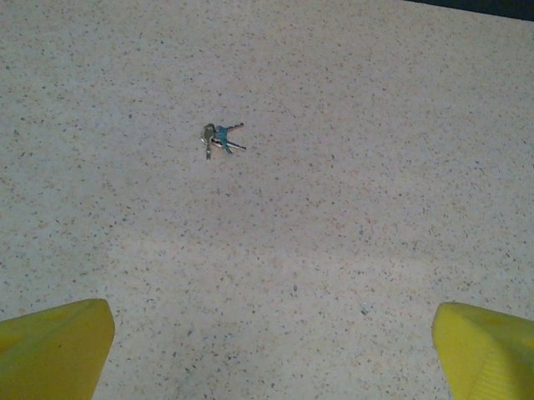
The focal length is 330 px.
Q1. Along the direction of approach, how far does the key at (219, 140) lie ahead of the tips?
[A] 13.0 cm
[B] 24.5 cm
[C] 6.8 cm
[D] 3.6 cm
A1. B

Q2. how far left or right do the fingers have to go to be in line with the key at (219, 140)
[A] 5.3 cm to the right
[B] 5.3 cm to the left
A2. B

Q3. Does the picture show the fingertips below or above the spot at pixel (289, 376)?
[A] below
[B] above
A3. B

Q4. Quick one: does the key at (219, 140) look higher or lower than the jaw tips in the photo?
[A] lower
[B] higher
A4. B

